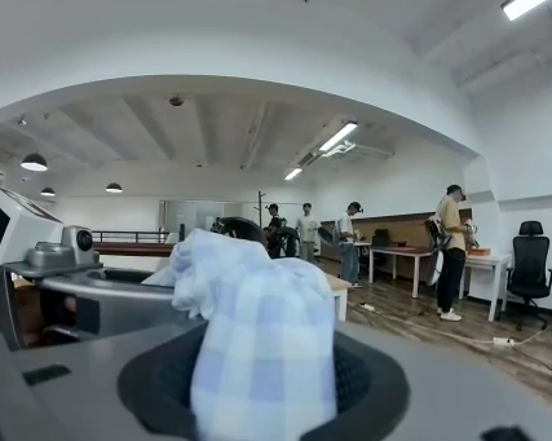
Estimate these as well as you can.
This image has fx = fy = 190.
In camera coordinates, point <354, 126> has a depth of 281.7 cm.
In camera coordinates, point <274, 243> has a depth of 237.0 cm.
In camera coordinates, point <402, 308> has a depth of 217.0 cm.
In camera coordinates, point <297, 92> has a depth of 125.0 cm.
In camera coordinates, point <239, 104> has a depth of 315.5 cm.
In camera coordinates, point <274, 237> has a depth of 235.6 cm.
